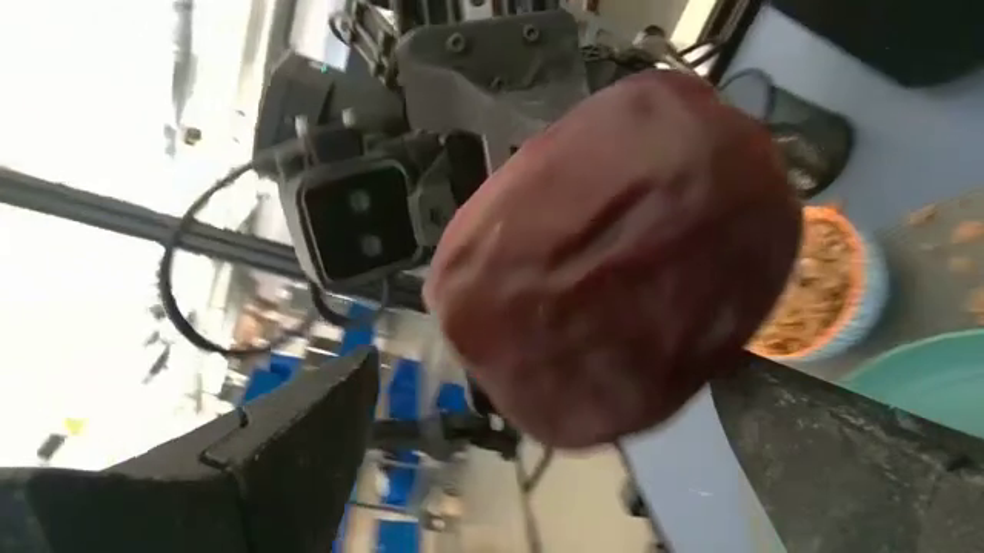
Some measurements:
narrower than 2 inches, the fruit near [617, 263]?
=> no
